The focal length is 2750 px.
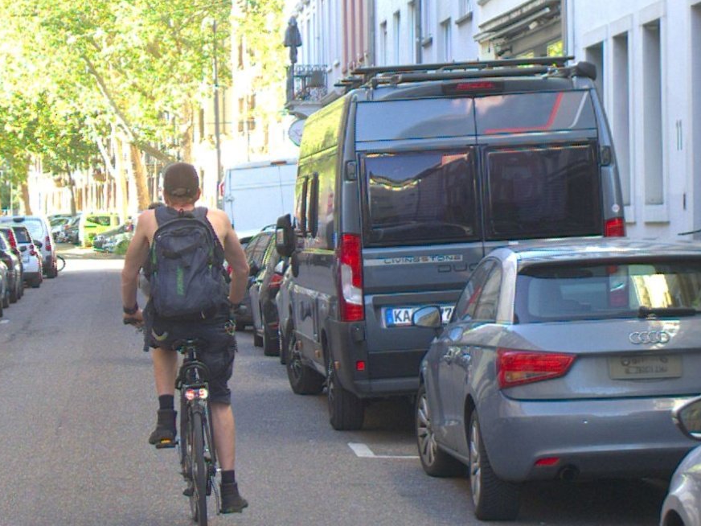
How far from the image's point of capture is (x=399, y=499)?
50.8 ft

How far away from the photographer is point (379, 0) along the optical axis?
6574 cm

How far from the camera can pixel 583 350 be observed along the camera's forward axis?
45.5 ft

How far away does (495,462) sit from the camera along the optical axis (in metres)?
14.5

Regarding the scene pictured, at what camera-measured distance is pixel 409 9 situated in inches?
2264

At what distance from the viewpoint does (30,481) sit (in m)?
16.0

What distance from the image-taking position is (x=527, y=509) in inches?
556

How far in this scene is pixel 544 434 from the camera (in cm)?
1375

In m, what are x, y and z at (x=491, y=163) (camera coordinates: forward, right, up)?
(19.04, 0.97, 0.68)

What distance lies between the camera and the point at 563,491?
14202 millimetres
